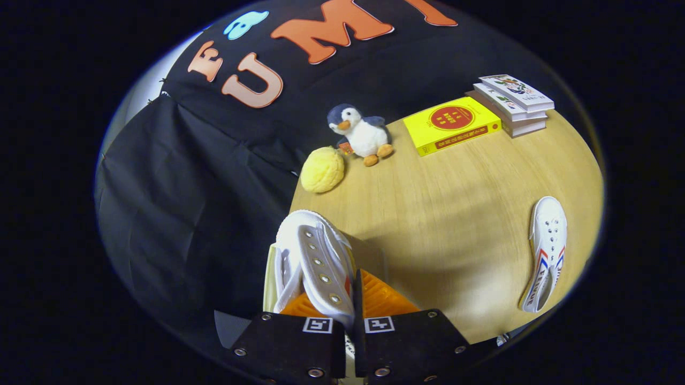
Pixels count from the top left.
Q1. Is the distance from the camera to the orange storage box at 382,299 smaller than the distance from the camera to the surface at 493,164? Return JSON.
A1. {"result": true}

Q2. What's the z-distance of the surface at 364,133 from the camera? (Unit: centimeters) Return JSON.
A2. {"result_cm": 48.3}

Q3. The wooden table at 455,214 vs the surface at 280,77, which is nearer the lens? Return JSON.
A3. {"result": "wooden table at 455,214"}

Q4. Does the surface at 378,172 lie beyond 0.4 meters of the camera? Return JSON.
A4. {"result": true}

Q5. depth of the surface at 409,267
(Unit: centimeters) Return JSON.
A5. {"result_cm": 31.0}

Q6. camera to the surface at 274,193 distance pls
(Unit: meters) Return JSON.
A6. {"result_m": 1.054}

